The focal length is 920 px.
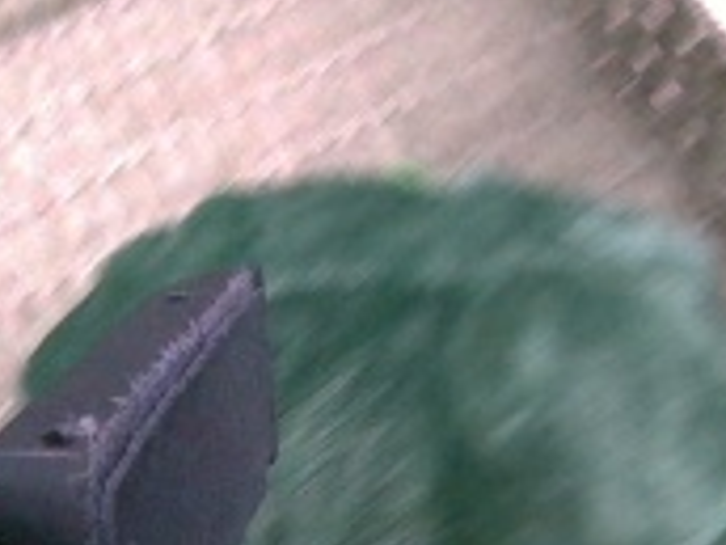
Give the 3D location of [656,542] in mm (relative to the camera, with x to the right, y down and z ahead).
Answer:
(54, 50, 164)

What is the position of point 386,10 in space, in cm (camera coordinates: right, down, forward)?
(0.8, -8.2, 28.9)

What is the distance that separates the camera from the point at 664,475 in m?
0.17

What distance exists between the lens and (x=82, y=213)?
27.7cm

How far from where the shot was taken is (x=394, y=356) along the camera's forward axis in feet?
0.59

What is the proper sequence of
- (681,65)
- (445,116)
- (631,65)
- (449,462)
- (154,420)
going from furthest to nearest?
(445,116), (631,65), (681,65), (449,462), (154,420)

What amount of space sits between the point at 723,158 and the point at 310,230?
10.7 cm

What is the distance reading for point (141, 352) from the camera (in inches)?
3.26

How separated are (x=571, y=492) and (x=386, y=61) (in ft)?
0.53

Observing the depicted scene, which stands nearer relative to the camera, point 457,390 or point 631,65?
point 457,390

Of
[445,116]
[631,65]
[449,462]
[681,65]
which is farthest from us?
[445,116]

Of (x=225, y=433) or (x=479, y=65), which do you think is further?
(x=479, y=65)

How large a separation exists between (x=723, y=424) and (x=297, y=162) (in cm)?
14.7

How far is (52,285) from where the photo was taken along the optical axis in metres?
0.27

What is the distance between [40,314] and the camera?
26.7 centimetres

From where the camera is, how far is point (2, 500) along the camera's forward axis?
7.1cm

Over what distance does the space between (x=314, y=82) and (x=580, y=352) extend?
0.466ft

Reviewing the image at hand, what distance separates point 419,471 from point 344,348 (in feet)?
0.10

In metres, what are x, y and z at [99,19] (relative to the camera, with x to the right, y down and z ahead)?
(-0.079, -0.078, 0.300)

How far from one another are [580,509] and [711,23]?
116mm

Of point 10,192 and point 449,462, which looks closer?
point 449,462

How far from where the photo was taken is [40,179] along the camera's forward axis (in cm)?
28.3

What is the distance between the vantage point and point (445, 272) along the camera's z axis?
0.611 feet
